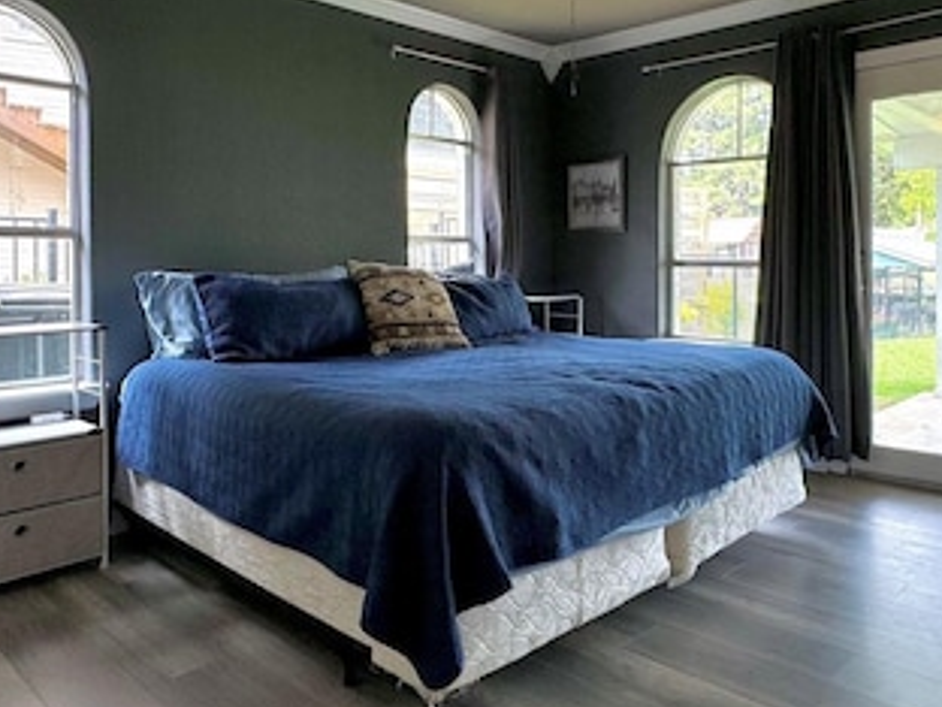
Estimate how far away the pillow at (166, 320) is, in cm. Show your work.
Edges: (170, 270), (170, 358)
True span ≈ 36.3 cm
Span in pixels = 358 - 270 = 88 px
Focal length ≈ 800 px
Distance = focal length * true span / span in pixels = 800 * 36.3 / 88 = 330.0 cm
